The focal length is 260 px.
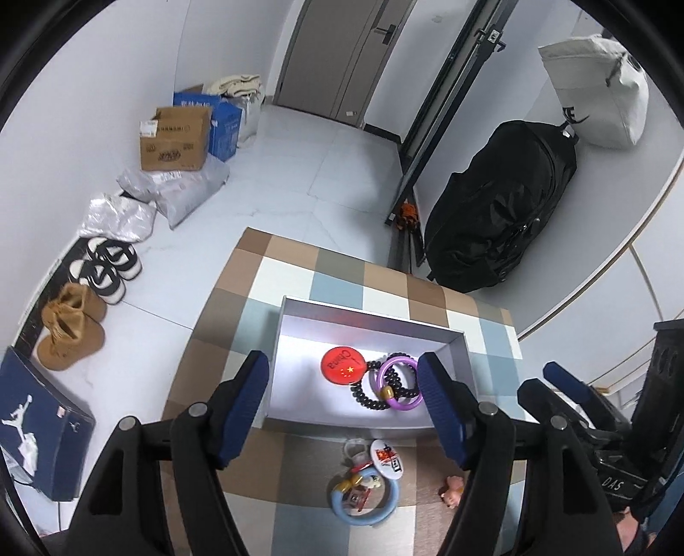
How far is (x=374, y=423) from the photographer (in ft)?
0.73

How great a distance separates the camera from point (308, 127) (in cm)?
172.9

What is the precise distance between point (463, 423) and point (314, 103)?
2.53 m

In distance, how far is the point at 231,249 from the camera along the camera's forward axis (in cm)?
82.7

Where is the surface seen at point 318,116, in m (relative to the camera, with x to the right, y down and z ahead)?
(-0.206, -1.590, 2.001)

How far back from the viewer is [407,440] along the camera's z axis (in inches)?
8.69

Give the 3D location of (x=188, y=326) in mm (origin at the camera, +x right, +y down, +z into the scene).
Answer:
(-415, 96, 627)

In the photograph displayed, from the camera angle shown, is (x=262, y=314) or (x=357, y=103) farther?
(x=357, y=103)

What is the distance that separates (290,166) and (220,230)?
24.70 inches

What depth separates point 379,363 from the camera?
0.26 meters

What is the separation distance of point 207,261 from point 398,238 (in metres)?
0.78

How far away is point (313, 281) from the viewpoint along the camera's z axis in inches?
12.01

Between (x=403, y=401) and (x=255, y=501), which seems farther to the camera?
(x=403, y=401)

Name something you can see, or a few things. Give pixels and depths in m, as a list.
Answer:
- black backpack (492, 223): 0.447 m
- grey open box (299, 312): 0.219 m
- white badge (387, 456): 0.193 m
- red round badge (343, 366): 0.239 m
- checkered table (291, 274): 0.299 m
- floor stand cardboard boxes (175, 139): 0.685 m

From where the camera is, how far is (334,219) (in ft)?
3.62

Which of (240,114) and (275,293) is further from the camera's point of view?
(240,114)

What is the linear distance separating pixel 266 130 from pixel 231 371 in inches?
69.82

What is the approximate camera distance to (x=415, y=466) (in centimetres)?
20.5
